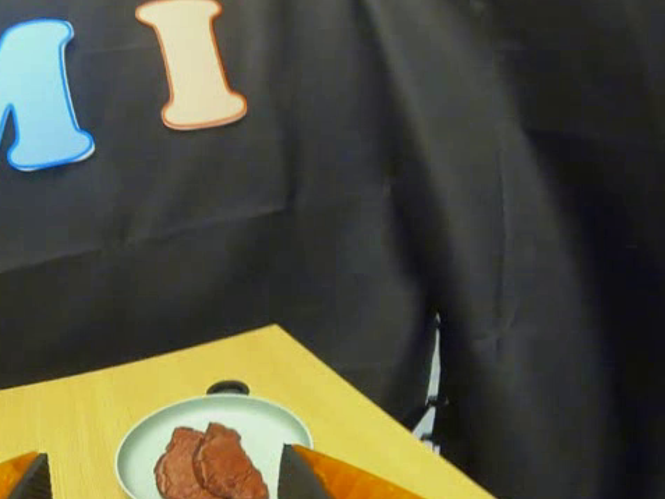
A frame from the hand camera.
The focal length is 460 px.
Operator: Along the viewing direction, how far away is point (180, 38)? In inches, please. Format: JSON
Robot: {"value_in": 27.8}
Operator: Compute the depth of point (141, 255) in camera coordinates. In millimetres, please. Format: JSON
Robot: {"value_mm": 719}
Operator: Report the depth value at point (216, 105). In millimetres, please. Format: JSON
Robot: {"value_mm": 757}
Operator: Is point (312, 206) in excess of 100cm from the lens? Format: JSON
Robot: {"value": false}
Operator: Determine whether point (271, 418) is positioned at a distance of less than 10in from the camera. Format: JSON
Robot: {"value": false}
